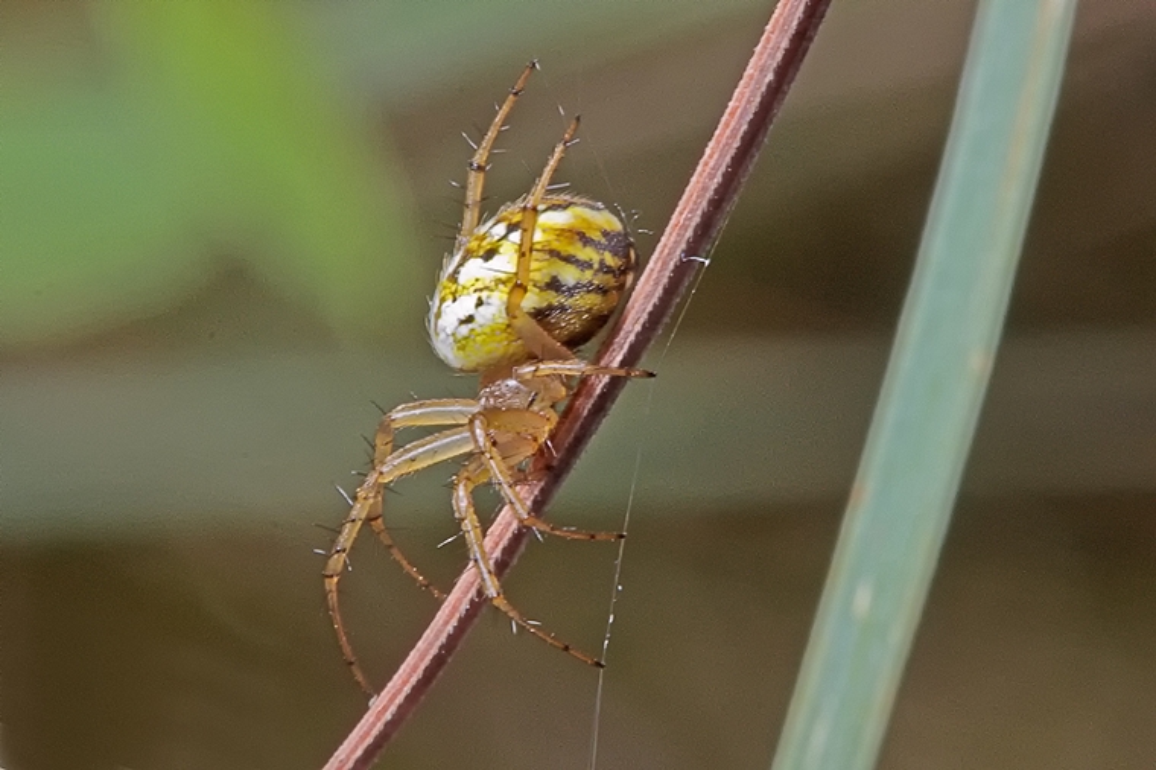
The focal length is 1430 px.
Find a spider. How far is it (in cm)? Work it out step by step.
Position in the image: (511, 353)
Edge pixels: (370, 691), (575, 120)
Span in the image = √((575 - 370)² + (691 - 120)²) = 607 px
Real span ≈ 1.0 cm
Depth = focal length × real span / span in the image = 1430 × 1.0 / 607 = 2.4 cm
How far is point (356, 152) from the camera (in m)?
0.032
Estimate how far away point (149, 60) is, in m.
0.029
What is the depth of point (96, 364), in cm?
3.3
